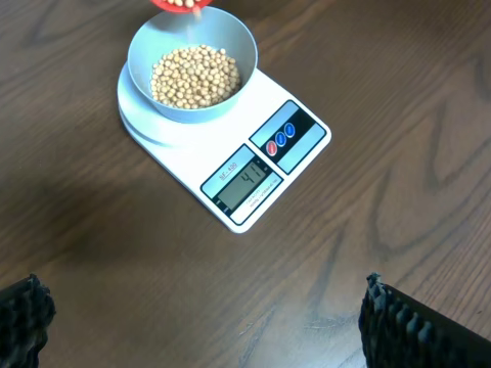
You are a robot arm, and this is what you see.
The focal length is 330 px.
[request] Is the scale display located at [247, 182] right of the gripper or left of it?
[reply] right
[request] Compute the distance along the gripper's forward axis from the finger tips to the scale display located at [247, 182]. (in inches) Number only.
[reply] 9.0
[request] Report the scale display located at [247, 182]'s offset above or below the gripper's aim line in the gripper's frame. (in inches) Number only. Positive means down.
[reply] 2.9
